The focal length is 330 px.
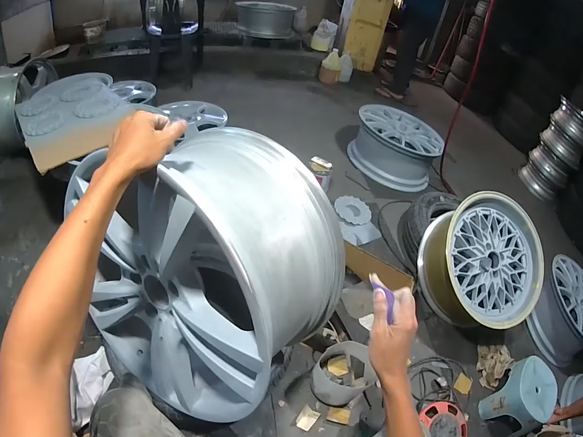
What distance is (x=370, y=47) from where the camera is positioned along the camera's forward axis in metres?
2.611

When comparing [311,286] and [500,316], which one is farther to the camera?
[500,316]

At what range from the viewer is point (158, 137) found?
386 millimetres

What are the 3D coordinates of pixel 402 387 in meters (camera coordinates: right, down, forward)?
(0.164, 0.229, 0.406)

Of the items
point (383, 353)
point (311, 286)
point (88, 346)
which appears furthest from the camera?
point (88, 346)

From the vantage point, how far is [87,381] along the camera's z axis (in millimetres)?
738

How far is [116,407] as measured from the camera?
0.390 meters

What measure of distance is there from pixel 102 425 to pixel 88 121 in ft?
3.162

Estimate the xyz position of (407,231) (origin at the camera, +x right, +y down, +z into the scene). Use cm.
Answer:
(49.3, 4.6, 134.4)

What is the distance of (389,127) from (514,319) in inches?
43.69

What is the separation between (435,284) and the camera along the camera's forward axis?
1.057 metres

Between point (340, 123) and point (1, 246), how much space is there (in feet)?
6.564

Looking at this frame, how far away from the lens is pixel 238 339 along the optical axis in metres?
0.445

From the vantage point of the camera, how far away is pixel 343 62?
253.8 centimetres

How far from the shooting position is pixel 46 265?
239mm

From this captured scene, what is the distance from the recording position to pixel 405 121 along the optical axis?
1.770 metres

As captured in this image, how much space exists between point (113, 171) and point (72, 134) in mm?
774

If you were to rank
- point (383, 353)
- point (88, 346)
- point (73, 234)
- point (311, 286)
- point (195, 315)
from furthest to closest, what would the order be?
point (88, 346)
point (311, 286)
point (195, 315)
point (383, 353)
point (73, 234)

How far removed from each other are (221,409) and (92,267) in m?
0.380

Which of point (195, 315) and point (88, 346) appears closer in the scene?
point (195, 315)

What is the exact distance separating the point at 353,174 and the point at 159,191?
1.358 meters

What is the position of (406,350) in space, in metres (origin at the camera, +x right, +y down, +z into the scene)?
(0.172, 0.183, 0.431)

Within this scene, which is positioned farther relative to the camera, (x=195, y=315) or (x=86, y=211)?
(x=195, y=315)
